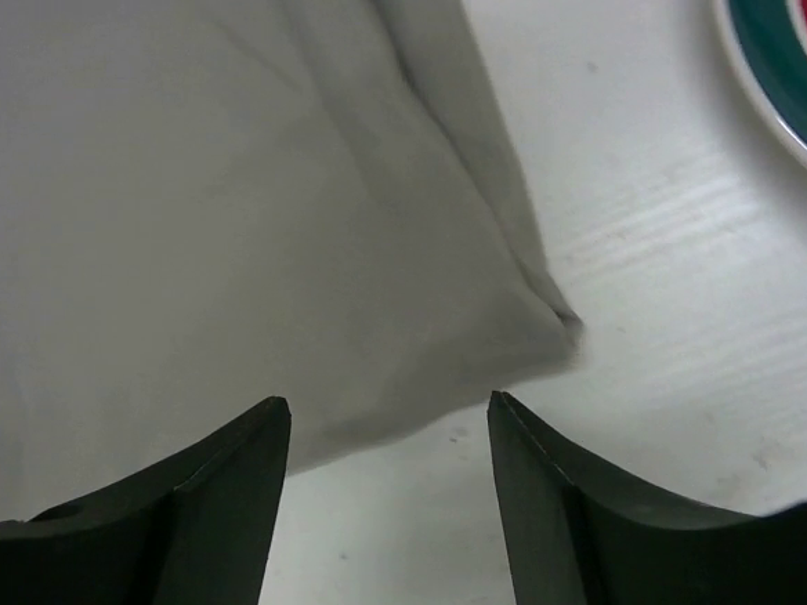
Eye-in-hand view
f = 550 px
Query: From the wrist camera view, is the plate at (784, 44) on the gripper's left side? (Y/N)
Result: N
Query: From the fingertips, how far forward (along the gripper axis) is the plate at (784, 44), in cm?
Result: about 6.9 cm
